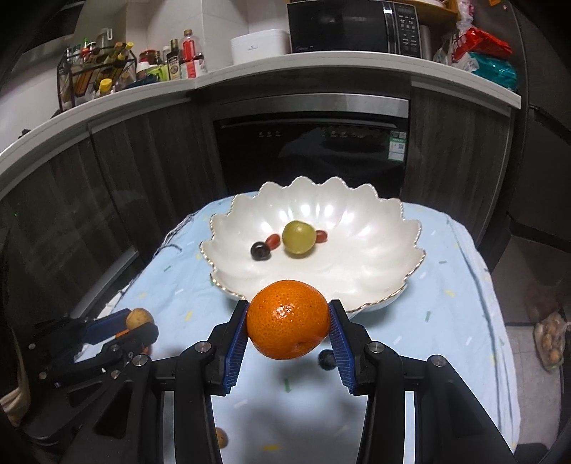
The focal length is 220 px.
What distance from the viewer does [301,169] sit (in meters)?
0.62

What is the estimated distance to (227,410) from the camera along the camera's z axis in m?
0.16

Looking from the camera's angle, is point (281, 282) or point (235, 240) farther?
point (235, 240)

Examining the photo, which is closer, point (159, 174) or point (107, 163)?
point (107, 163)

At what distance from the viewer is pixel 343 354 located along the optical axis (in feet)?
0.26

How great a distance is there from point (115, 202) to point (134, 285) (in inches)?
10.07

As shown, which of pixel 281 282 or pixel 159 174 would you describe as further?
pixel 159 174

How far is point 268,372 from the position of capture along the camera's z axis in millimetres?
190

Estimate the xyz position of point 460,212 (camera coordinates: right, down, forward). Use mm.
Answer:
(510, -98, 504)

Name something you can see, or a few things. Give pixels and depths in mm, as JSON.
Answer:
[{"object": "green fruit", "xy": [299, 237], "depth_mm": 288}, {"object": "white scalloped bowl", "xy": [374, 228], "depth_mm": 315}, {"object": "dark grape", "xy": [260, 250], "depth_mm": 300}]

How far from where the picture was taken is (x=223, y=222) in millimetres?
304

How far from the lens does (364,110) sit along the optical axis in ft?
1.46

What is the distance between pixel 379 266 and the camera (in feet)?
0.89

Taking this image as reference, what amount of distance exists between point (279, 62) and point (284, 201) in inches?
14.75

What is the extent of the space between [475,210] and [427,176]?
0.20 metres

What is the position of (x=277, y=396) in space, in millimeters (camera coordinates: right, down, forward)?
(-10, 139, 169)

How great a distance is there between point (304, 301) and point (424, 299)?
215mm

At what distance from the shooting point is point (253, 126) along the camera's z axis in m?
0.57
